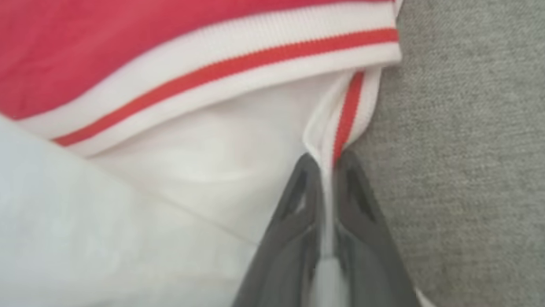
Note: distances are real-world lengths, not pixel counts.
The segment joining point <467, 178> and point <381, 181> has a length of 2.1 centimeters.
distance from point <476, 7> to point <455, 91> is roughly 2.9 centimeters
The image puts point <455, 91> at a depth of 9.7 centimeters.
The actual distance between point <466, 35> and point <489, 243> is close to 5.9 centimeters.
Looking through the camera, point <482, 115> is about 9.2 centimeters away.
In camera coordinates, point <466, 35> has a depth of 10.2 centimeters.
